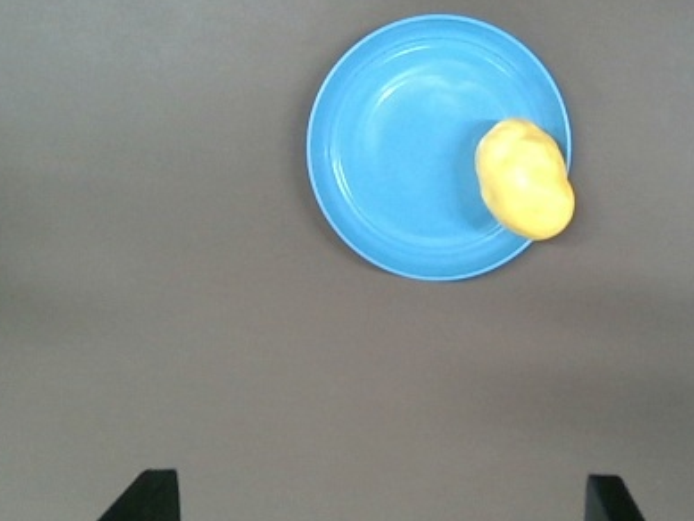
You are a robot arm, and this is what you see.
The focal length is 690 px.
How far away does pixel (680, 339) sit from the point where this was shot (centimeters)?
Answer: 54.6 centimeters
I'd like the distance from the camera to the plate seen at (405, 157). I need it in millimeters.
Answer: 534 millimeters
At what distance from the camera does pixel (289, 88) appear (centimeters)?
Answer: 53.8 centimeters
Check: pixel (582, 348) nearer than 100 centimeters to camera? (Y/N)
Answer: Y
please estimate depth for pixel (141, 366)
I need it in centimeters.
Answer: 59.4 centimeters
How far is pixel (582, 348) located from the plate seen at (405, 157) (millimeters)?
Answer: 215 millimeters
